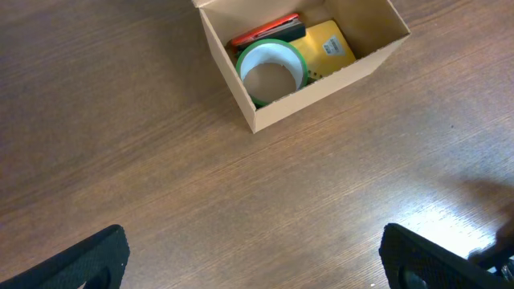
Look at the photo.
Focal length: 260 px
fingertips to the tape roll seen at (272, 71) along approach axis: 31.3 centimeters
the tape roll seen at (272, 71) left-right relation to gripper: Right
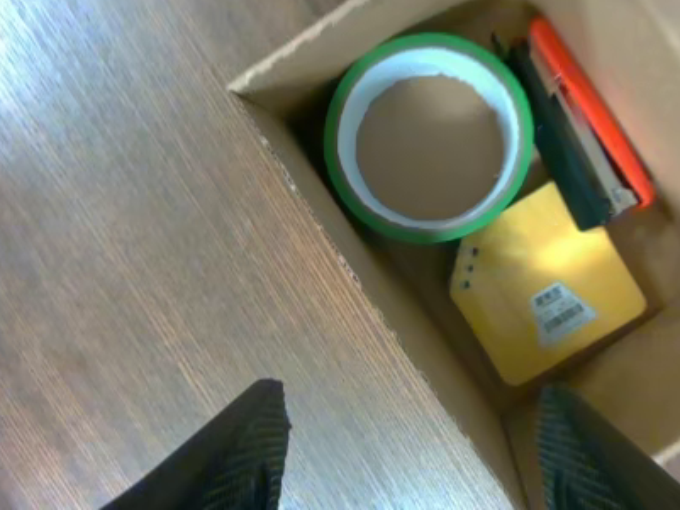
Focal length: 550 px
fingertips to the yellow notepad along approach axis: 15.2 centimeters
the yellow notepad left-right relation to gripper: Right
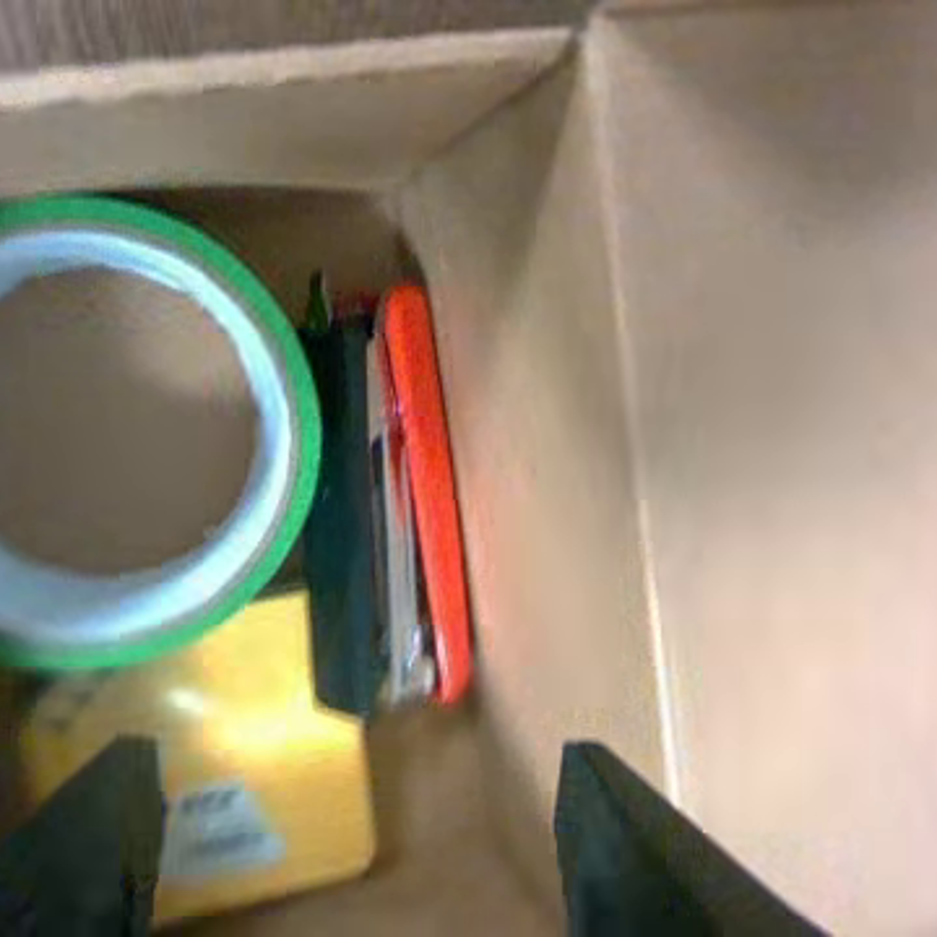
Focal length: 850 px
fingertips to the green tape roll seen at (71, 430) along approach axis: 11.9 centimeters
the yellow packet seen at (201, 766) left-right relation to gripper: Left
